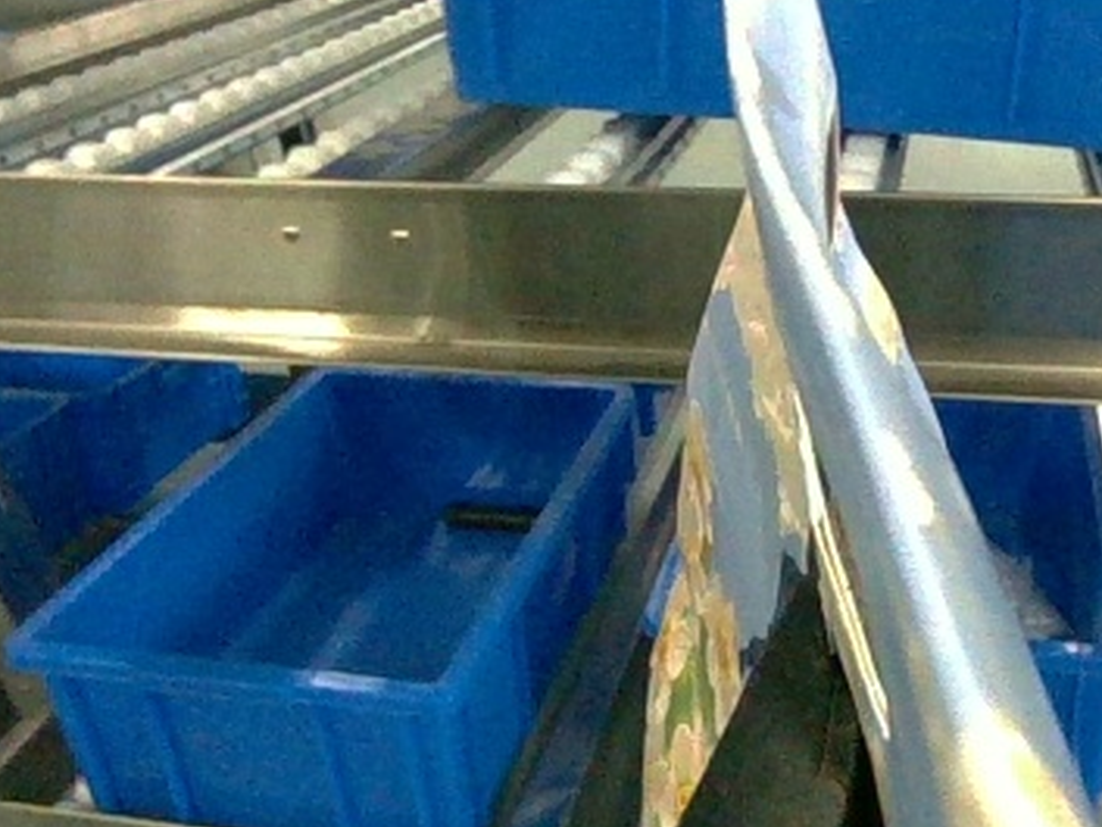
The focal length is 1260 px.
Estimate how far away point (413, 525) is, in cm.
130.4
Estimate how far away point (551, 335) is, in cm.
59.0
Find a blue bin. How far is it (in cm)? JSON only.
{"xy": [245, 716], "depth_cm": 88.6}
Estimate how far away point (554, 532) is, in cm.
102.0
